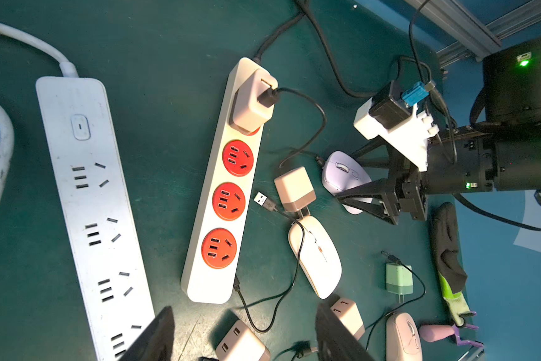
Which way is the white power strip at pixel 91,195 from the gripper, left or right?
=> left
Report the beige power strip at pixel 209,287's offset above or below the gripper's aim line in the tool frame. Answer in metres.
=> down by 0.080 m
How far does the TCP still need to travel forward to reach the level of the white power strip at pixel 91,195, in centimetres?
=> approximately 8.1 cm
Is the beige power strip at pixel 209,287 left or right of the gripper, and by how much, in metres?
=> left by 0.033 m
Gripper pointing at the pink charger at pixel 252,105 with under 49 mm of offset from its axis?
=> no
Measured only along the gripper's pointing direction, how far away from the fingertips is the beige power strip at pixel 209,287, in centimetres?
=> approximately 7.7 cm
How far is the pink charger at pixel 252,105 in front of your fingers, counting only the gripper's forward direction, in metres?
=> approximately 0.131 m
